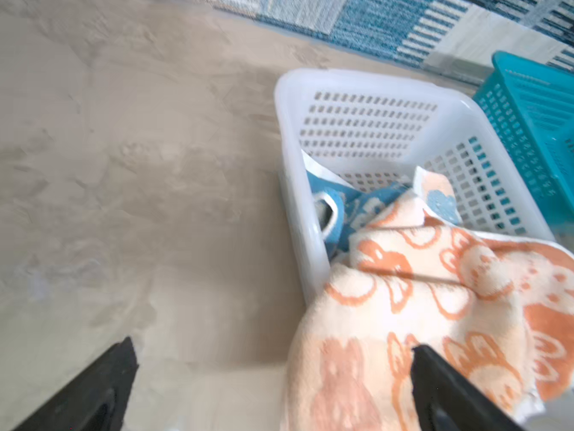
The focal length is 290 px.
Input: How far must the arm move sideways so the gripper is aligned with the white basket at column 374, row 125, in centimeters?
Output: Estimate: 12.5 centimeters to the right.
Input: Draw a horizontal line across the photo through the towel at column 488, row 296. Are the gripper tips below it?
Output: Yes.
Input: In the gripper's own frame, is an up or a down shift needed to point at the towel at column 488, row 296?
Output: Move the gripper down.
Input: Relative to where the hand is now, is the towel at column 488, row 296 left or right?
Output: I'm going with right.
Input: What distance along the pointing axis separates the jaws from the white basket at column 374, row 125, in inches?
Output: 10.8 inches from the fingertips.
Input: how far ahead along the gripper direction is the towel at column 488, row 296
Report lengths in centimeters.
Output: I'd say 11.0 centimeters.
